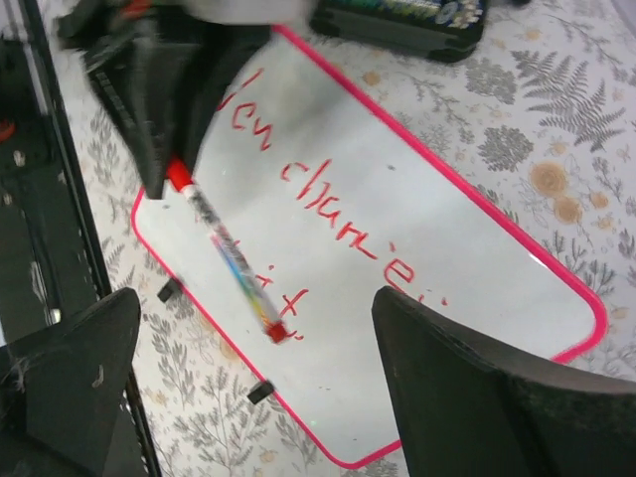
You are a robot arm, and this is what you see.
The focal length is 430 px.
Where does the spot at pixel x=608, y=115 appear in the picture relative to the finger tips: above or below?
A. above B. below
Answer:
A
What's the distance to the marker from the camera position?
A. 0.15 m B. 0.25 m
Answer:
B
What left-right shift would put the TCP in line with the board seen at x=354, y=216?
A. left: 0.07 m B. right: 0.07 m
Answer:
B
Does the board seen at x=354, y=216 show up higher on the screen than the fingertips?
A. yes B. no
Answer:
A
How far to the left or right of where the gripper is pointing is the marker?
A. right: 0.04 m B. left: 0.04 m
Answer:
B
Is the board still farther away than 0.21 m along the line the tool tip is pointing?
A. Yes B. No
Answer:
B
